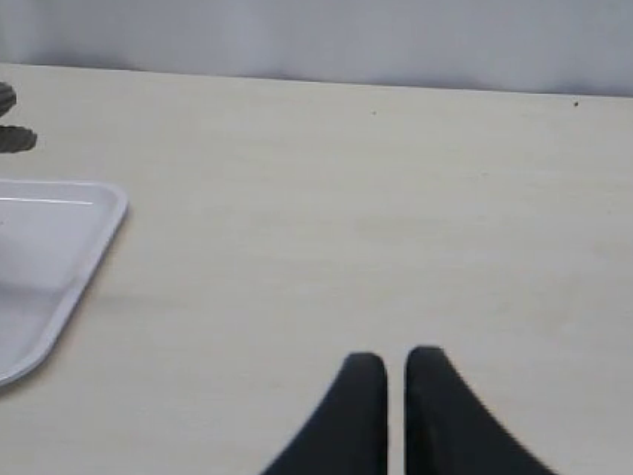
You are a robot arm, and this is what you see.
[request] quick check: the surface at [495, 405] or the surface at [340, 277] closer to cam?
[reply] The surface at [495, 405] is nearer.
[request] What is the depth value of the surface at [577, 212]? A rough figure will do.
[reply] I'd say 50 centimeters.
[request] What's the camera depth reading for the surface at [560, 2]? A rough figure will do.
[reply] Estimated at 63 centimeters.
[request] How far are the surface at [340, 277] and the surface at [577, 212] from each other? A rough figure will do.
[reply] approx 18 centimeters
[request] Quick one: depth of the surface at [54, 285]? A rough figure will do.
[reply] 43 centimeters, roughly.
